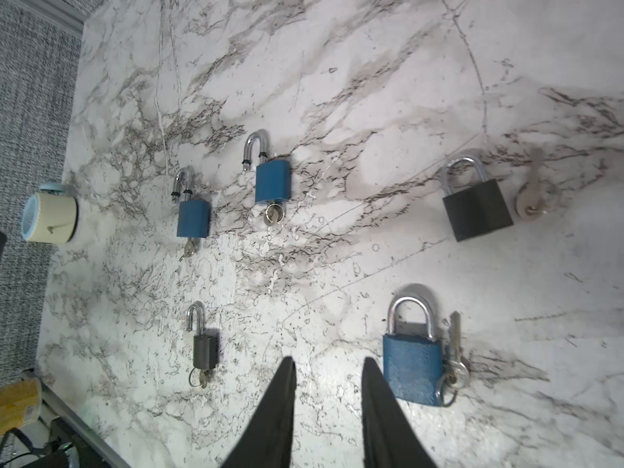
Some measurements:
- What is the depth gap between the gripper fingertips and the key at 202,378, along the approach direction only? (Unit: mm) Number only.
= 114
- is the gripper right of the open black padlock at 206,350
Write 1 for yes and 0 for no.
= 1
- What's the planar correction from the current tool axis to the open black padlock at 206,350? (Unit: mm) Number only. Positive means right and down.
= (-122, 141)
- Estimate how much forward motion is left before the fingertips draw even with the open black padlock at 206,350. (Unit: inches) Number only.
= 4.8
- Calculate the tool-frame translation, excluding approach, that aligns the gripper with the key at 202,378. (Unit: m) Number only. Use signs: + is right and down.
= (-0.129, 0.169)
